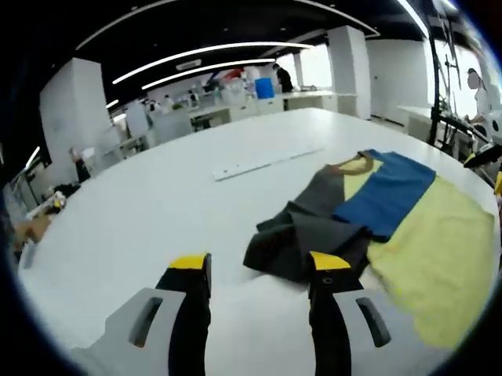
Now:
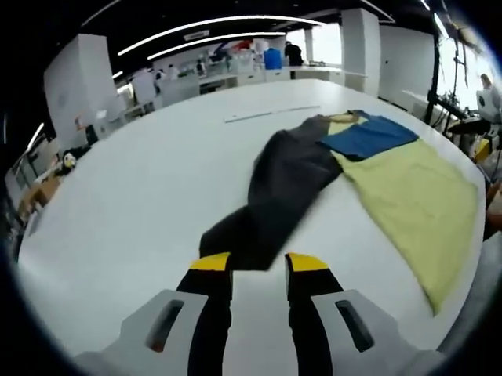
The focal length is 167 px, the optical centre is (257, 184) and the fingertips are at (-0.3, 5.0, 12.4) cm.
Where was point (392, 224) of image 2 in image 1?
[421, 320]
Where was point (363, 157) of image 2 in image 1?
[391, 232]
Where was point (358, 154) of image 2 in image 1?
[386, 231]
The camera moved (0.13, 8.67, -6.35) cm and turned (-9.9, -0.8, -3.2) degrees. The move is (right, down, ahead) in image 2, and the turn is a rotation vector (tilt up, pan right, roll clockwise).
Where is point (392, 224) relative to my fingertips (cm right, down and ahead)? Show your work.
Match in image 1: (421, 320)
Lens distortion: too large to triangulate
Depth by eye ≈ 13.8 cm
Right of the camera ≈ 15.2 cm
Down from the camera ≈ 4.5 cm
Offset = (right, down, depth) - fingertips = (15.2, 4.5, 13.8) - (-0.3, 5.0, 12.4) = (15.5, -0.5, 1.4) cm
Would closing now pinch that exact spot? no
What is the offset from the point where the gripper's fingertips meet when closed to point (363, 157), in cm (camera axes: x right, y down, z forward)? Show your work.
Match in image 1: (391, 232)
Lens distortion: too large to triangulate
Depth by eye ≈ 22.4 cm
Right of the camera ≈ 16.8 cm
Down from the camera ≈ -4.3 cm
Offset = (right, down, depth) - fingertips = (16.8, -4.3, 22.4) - (-0.3, 5.0, 12.4) = (17.1, -9.3, 10.0) cm
Would closing now pinch that exact spot? no
